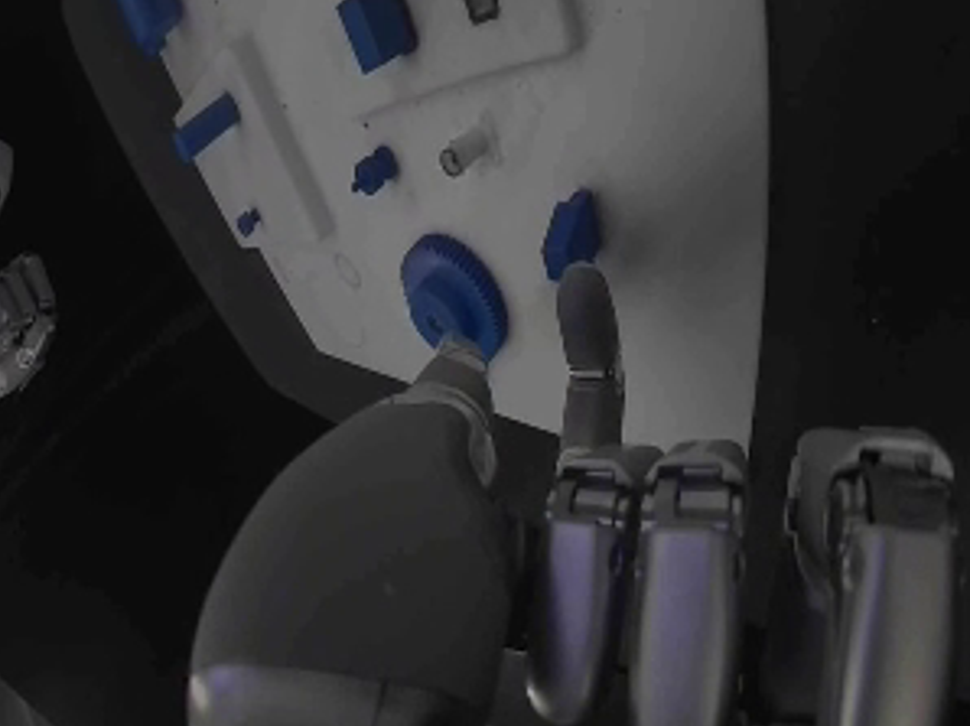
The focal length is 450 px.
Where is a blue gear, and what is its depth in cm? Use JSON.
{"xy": [444, 284], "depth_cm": 20.5}
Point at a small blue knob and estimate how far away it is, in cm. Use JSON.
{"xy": [375, 170], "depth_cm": 18.4}
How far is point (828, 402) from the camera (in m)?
0.141
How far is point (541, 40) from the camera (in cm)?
10.9
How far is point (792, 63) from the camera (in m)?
0.087
